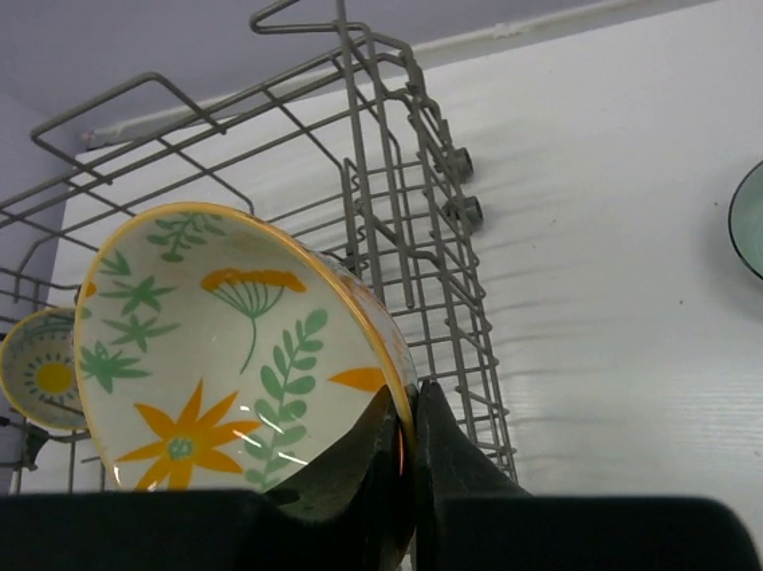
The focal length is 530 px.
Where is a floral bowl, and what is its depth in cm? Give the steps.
Location: (36, 362)
Edges: (34, 314), (45, 426)
Apparent span = sqrt((45 - 34)^2 + (426 - 314)^2) = 113 px
True span: about 10.4 cm
Depth = focal length * true span / apparent span = 530 * 10.4 / 113 = 48.8 cm
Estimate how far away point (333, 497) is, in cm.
7.3
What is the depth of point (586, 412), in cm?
41.4
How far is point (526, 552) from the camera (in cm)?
3.1
